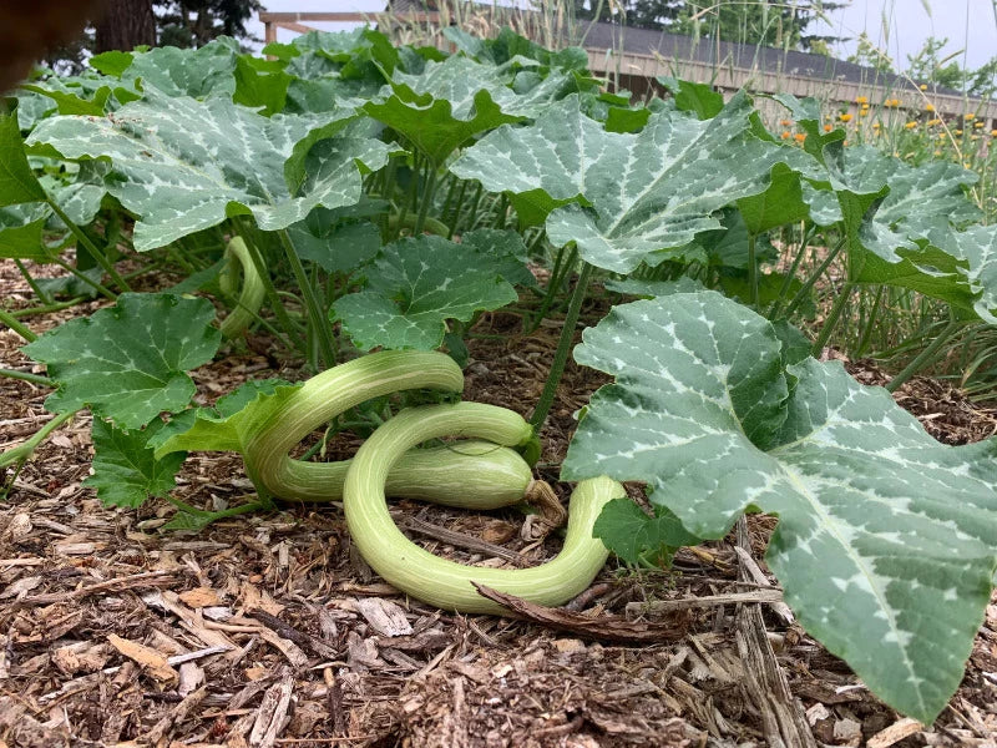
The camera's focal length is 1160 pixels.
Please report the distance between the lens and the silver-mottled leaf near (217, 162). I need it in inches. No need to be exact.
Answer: 51 in.
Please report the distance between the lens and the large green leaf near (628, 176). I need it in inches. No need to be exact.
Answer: 51 in.
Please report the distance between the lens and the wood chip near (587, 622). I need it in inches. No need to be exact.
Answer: 43 in.
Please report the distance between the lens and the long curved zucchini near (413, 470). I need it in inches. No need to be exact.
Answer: 50 in.
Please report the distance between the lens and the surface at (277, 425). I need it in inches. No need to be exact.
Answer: 47 in.
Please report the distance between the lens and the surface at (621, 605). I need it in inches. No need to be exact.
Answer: 46 in.
